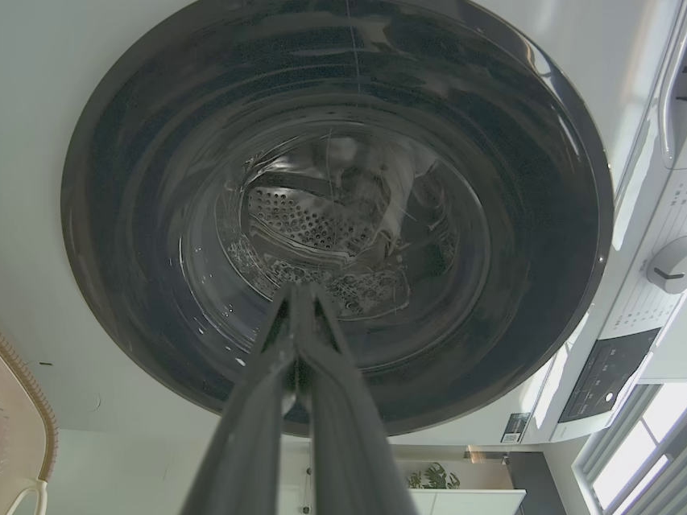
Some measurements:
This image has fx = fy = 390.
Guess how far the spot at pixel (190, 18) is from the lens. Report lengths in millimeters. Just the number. 239
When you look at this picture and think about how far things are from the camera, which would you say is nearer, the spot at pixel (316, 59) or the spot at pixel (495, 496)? spot at pixel (316, 59)
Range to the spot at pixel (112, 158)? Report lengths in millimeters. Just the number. 292
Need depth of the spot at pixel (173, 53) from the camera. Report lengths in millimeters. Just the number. 251
